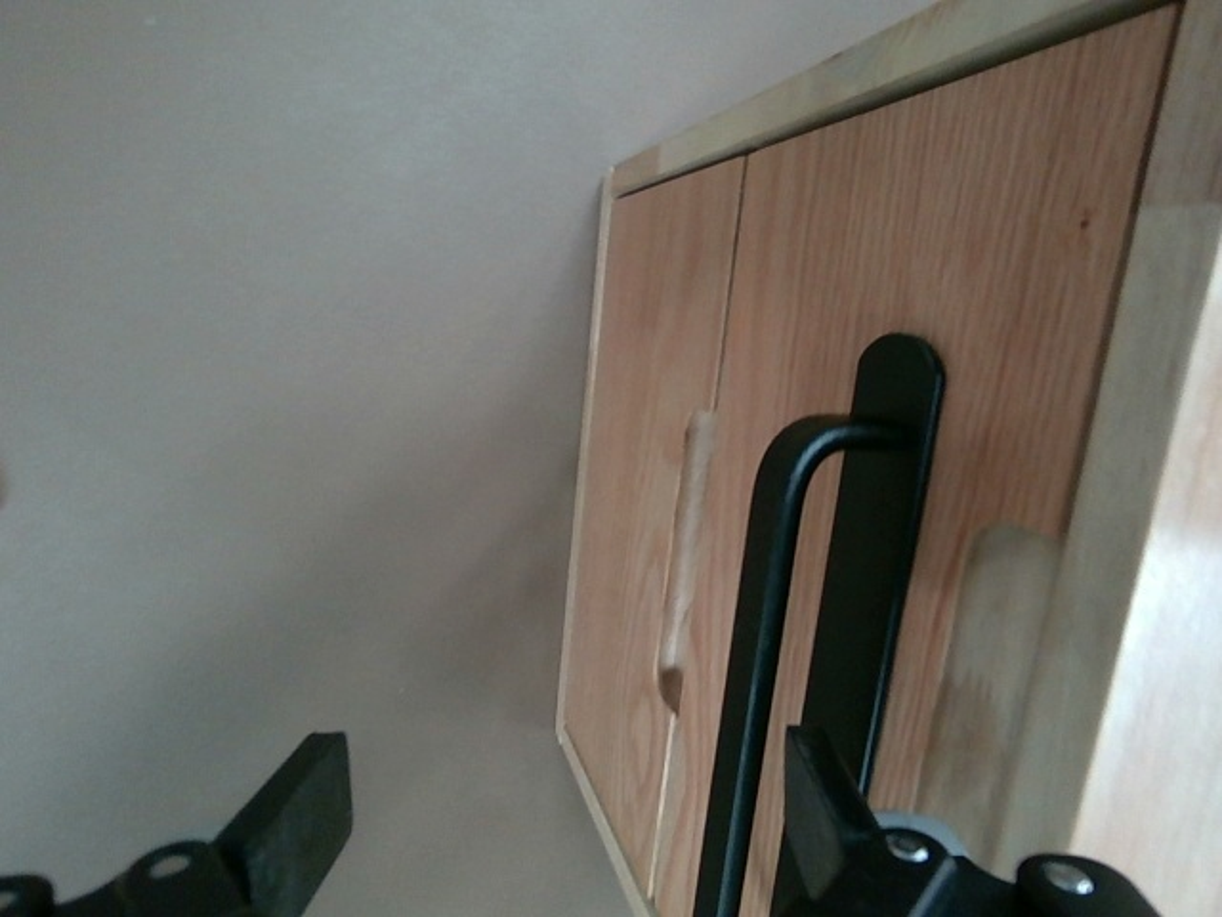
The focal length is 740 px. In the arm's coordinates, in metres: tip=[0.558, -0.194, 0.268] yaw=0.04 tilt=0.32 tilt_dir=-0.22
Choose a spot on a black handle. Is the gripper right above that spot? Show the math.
Black handle: pixel (863, 631)
Going straight down, the gripper lands at: (442, 455)
Error right in the image ≈ 0.078 m
Error up in the image ≈ 0.004 m
Image right, in the arm's axes = (cos(yaw), sin(yaw)) = (cos(0.04), sin(0.04)) = (0.999, 0.040)
Image up, in the arm's axes = (-sin(yaw), cos(yaw)) = (-0.040, 0.999)
Move = error right × image right + error up × image up = 0.078 × (0.999, 0.040) + 0.004 × (-0.040, 0.999) = (0.078, 0.007) m
Target = tip + move = (0.558, -0.194) + (0.078, 0.007) = (0.636, -0.187) m
Length of the move = √(0.078² + 0.007²) = 0.078 m
Lined up (within 0.02 m)? 0.078 ≥ 0.02, so no
